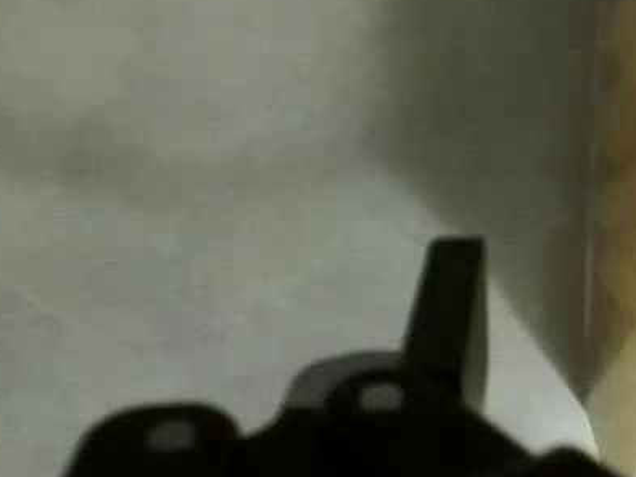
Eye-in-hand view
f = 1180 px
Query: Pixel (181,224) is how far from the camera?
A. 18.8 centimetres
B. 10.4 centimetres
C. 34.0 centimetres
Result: C.
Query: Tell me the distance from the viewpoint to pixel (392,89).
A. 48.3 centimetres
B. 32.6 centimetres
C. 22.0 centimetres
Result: B.
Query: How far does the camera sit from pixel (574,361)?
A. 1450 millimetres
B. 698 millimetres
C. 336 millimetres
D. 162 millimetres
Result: C.
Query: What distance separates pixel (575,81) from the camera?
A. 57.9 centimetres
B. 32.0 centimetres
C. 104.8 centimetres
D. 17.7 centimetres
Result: B.
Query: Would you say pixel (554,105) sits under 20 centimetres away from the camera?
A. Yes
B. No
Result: B.
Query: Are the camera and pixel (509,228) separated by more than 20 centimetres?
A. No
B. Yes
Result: B.
